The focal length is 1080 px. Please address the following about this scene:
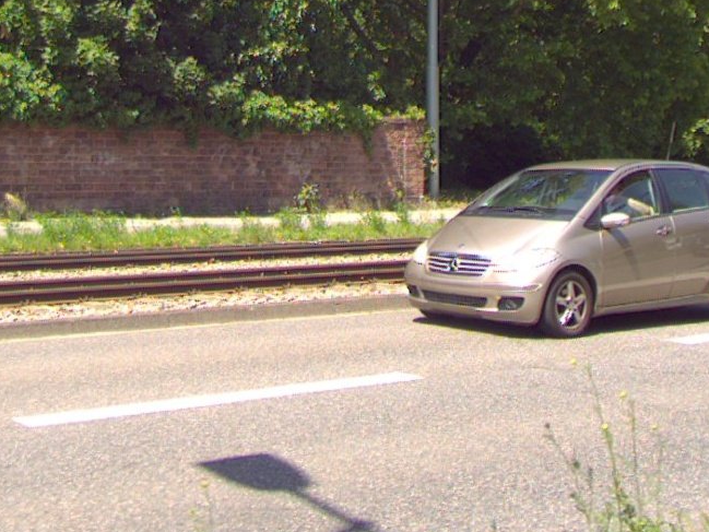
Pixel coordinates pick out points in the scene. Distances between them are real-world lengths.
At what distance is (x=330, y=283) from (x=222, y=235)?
5.86m

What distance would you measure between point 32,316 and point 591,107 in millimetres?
30391

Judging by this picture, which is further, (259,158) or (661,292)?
(259,158)

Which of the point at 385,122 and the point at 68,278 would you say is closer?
the point at 68,278

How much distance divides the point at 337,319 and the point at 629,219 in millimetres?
3054

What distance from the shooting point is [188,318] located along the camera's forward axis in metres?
9.91

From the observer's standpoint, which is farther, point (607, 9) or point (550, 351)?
point (607, 9)

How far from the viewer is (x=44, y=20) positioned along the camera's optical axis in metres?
21.8

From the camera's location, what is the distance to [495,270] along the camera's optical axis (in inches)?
438

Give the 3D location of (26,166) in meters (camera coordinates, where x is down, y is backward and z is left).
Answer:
(-2.02, -22.56, 7.11)

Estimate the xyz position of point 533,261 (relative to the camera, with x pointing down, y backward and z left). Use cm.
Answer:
(-6, -1069, -166)

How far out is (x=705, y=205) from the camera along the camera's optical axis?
1146 cm

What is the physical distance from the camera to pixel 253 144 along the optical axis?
26049mm

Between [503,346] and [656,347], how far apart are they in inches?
46.4

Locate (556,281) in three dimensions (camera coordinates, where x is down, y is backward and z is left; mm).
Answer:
(116, -10552, -1846)

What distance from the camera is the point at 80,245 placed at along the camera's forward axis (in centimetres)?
1421

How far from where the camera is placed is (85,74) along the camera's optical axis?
74.3 ft

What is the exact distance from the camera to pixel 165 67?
22.9 meters

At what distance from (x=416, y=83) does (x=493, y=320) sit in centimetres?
2481

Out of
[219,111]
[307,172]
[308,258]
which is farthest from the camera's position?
[307,172]

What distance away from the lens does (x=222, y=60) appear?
26014 millimetres

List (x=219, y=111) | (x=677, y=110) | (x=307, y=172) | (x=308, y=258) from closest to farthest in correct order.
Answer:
1. (x=308, y=258)
2. (x=219, y=111)
3. (x=307, y=172)
4. (x=677, y=110)

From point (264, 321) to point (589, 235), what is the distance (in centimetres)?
319
